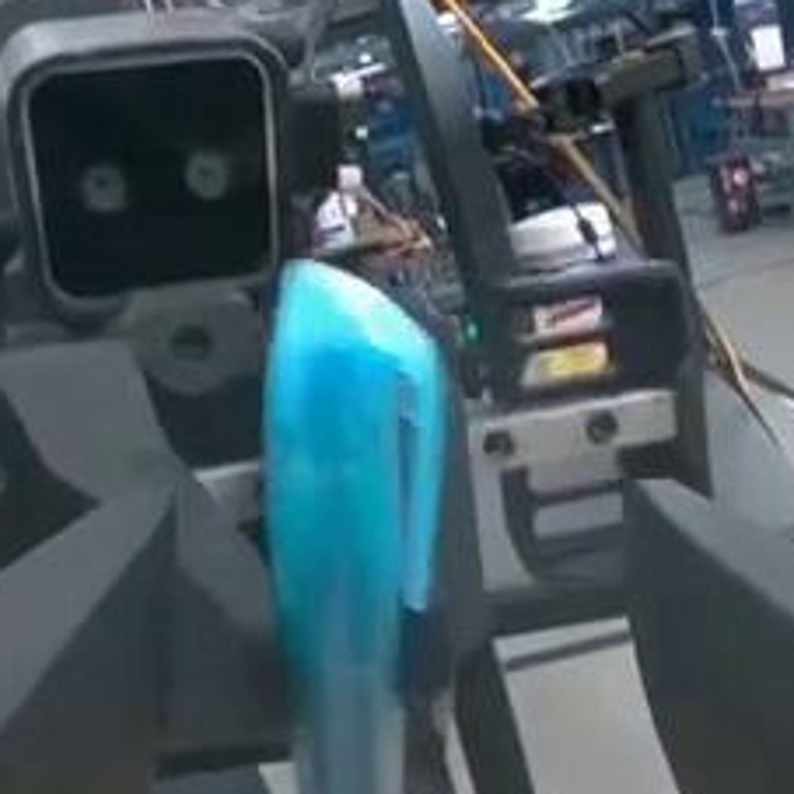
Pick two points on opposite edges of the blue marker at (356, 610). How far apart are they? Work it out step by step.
Actual size ≈ 1.3 cm
Edges: (281, 610), (421, 610)
Size in pixels = 421 − 281 = 140 px
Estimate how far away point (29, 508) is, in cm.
16.3
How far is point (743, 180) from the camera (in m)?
6.07
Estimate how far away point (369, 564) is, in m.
0.10
